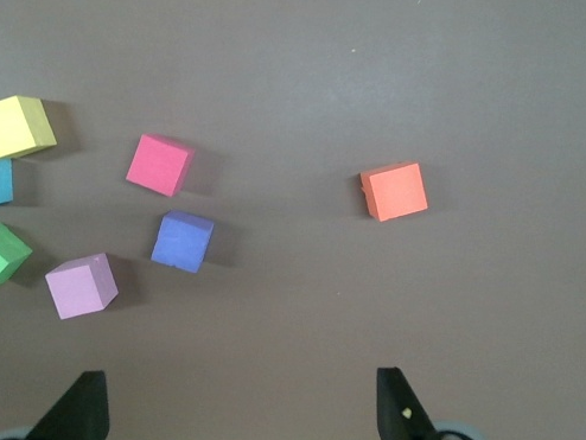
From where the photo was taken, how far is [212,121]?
60.1 centimetres

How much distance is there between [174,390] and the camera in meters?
0.670

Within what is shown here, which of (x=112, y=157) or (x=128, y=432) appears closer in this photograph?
(x=112, y=157)

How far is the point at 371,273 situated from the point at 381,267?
1.6 cm

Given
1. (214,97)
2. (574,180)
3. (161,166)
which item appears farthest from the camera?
(574,180)

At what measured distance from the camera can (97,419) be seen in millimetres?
141

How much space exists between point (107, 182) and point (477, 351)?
0.575m

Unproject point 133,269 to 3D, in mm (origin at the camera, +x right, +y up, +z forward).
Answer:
(-223, -70, 634)

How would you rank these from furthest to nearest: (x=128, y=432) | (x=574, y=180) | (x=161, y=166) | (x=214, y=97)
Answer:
(x=128, y=432)
(x=574, y=180)
(x=214, y=97)
(x=161, y=166)

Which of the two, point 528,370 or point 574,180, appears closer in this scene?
point 574,180

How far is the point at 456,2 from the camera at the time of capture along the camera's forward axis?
1.918ft

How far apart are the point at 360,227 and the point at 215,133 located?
0.765ft

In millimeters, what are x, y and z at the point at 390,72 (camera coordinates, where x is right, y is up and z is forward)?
(127, 192, 598)

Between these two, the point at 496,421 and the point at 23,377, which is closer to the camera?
the point at 23,377

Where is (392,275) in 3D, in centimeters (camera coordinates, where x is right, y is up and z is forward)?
(13.8, -7.8, 65.0)

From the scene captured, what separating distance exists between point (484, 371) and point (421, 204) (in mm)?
290

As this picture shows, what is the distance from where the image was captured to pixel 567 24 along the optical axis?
0.595m

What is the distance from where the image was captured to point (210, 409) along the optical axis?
67.8cm

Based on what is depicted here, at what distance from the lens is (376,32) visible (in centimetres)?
58.8

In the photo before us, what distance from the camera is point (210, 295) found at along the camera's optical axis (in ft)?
2.117

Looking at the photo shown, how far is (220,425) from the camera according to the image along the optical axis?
0.683m

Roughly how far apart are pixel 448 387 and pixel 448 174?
31.2 centimetres

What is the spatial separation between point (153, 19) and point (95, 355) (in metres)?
0.473
